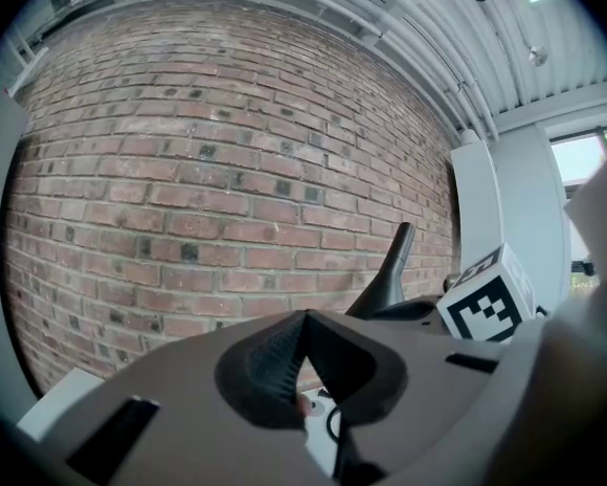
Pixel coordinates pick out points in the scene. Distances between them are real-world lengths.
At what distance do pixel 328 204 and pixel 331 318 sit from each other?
0.371 metres

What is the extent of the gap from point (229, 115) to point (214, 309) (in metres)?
0.475

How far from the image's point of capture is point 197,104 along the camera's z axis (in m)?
0.275

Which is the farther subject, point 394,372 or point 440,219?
point 440,219

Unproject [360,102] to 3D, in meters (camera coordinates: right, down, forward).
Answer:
(0.239, -0.585, 0.497)

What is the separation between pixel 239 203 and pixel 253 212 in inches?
1.51

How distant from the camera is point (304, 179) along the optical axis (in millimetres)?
399

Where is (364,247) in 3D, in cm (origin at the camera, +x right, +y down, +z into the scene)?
(19.5, 1.6, 48.3)

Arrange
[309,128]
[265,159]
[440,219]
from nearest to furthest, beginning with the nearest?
[265,159] → [309,128] → [440,219]

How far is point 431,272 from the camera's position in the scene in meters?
0.689

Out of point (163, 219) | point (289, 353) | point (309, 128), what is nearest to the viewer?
point (289, 353)

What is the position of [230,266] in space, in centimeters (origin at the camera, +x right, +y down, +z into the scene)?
(-16.0, 5.3, 33.0)

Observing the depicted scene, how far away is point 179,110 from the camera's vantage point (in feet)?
0.849

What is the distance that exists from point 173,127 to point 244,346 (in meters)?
0.475

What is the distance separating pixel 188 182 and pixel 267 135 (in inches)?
8.94

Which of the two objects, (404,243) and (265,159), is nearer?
(404,243)

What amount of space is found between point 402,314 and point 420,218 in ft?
2.061

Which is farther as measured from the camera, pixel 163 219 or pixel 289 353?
pixel 163 219

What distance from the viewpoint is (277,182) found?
14.58 inches

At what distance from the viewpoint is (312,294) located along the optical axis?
1.342 ft

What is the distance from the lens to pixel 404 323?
158 millimetres

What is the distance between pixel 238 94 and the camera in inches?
12.41

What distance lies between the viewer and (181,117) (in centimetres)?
26.4
